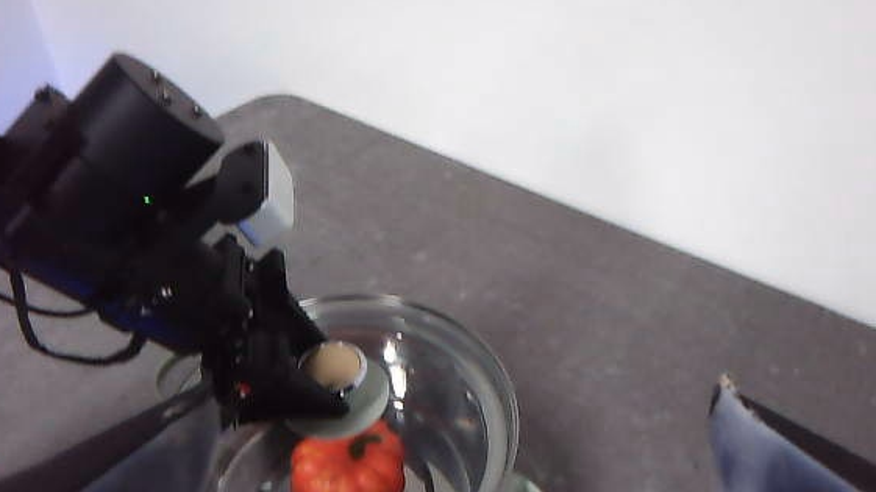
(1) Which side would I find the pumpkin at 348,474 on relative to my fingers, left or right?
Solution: left
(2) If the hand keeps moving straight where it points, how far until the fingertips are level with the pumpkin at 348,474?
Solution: approx. 29.0 cm
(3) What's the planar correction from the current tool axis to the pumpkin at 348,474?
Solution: left 8.1 cm and down 24.0 cm
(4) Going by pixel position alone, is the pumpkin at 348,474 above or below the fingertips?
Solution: below
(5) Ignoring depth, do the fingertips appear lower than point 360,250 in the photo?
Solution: yes
